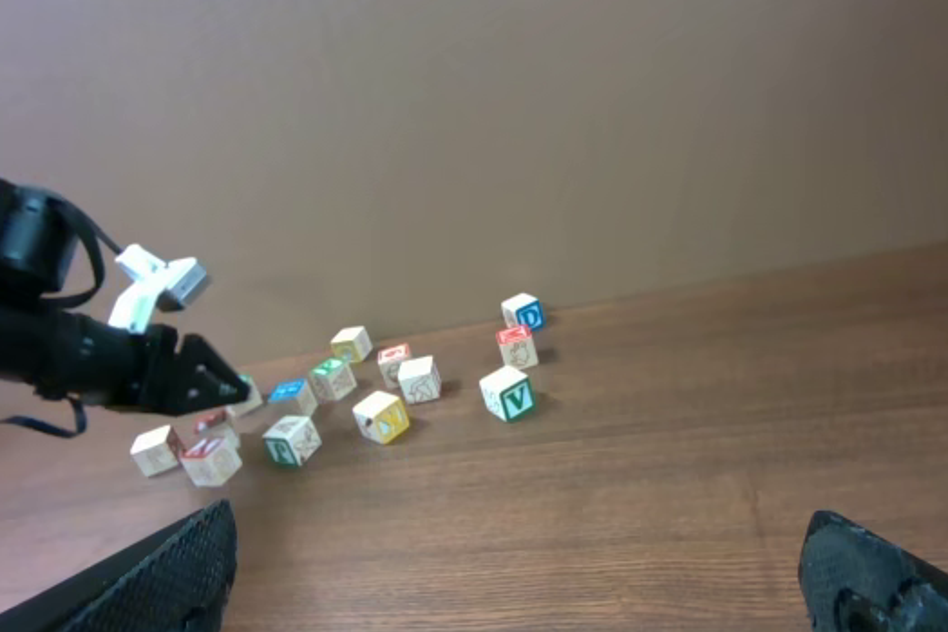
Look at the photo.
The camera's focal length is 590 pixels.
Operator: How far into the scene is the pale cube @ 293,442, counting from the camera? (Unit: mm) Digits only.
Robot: 468
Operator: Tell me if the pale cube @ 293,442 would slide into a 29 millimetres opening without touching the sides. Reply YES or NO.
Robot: NO
